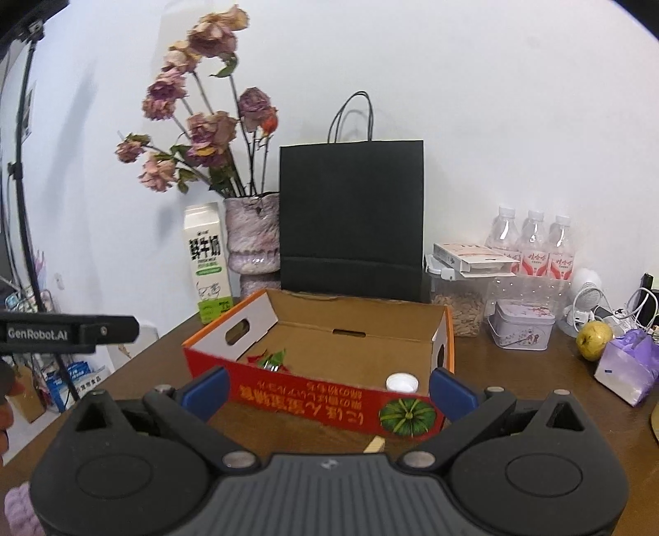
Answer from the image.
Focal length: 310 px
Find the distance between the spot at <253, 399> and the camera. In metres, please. 0.350 m
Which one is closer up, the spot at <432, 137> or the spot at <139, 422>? The spot at <139, 422>
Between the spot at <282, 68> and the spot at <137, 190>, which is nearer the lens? The spot at <282, 68>
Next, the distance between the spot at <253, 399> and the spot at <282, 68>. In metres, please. 0.633 m
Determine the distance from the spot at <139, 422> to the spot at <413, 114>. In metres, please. 0.603 m
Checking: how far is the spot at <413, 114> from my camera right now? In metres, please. 0.488 m
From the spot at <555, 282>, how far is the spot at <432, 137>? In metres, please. 0.360 m
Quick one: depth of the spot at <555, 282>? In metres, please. 0.465 m
